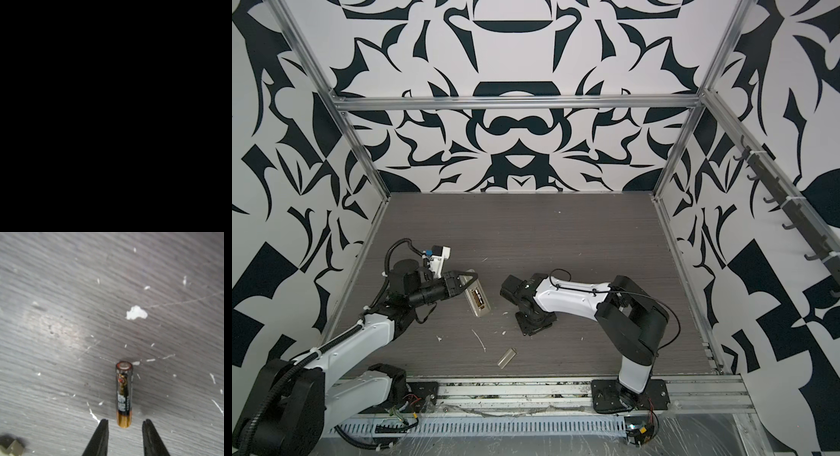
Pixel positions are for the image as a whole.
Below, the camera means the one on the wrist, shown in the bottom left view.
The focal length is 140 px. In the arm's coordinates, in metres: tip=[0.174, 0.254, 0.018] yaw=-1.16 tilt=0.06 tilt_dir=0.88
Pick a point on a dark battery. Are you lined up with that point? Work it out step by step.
Dark battery: pixel (123, 395)
Going straight down, the gripper lands at: (124, 423)
Gap right in the image ≈ 0.000 m
Gap up in the image ≈ 0.024 m
Image right, in the arm's axes = (cos(yaw), sin(yaw)) = (cos(-1.16), sin(-1.16)) = (0.399, -0.917)
Image up, in the arm's axes = (-sin(yaw), cos(yaw)) = (0.917, 0.399)
Move = gap right × image right + gap up × image up = 0.000 × (0.399, -0.917) + 0.024 × (0.917, 0.399) = (0.022, 0.010) m
Target = tip + move = (0.174, 0.254) + (0.022, 0.010) = (0.196, 0.264) m
Distance to move = √(0.022² + 0.010²) = 0.024 m
Lined up (within 0.02 m)? 0.024 ≥ 0.02, so no
